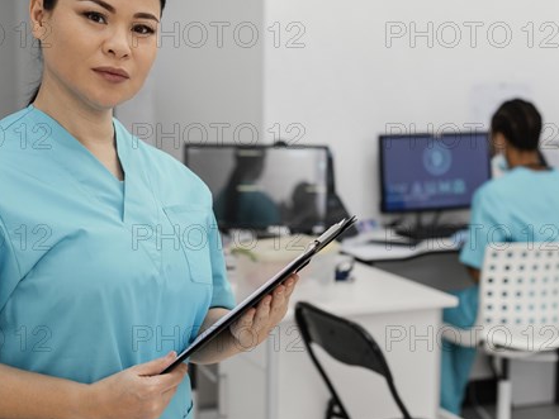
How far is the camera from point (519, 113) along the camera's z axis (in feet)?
11.5

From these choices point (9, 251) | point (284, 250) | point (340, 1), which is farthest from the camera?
point (340, 1)

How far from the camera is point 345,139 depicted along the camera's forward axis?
4124 mm

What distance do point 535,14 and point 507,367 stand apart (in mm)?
1783

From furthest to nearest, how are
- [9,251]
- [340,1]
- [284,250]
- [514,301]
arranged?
1. [340,1]
2. [514,301]
3. [284,250]
4. [9,251]

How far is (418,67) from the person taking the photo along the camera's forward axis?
4.21 m

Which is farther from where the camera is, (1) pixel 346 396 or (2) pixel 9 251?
(1) pixel 346 396

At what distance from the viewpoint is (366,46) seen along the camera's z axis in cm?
410

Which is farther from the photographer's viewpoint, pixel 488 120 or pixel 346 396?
pixel 488 120

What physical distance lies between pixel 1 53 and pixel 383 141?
14.6 ft

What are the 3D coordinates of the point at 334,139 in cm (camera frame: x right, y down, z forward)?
(24, -31, 410)

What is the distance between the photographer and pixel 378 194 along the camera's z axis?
166 inches

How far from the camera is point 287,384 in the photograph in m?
2.75

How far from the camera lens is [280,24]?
12.8 ft

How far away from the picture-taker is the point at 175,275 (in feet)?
4.25

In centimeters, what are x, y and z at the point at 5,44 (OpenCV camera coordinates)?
(-224, -135, 740)

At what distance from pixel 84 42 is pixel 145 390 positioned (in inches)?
18.3

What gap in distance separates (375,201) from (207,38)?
109cm

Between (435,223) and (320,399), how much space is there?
1658 mm

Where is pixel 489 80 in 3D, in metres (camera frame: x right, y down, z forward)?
(1.00, -0.61, 4.35)

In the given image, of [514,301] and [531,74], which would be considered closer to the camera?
[514,301]

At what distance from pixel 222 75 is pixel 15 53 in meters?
3.67

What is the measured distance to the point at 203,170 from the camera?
3573 mm
